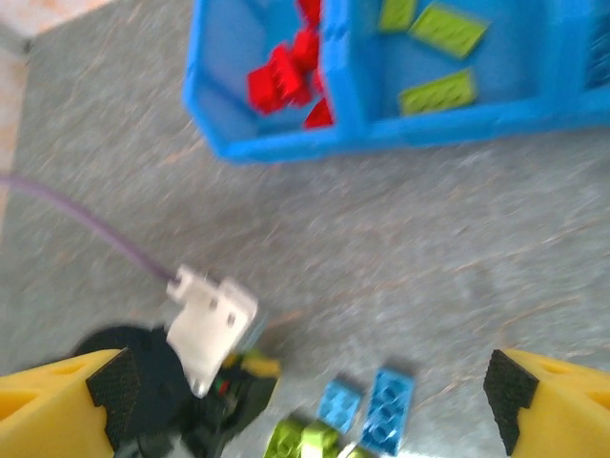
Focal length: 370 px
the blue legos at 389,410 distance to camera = 0.311 meters
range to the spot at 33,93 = 0.672 meters
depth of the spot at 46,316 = 0.544 meters
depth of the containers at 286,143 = 0.358 meters
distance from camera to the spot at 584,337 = 0.281 meters
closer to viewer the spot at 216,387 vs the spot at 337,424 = the spot at 216,387
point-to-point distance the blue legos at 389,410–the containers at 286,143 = 0.255 meters
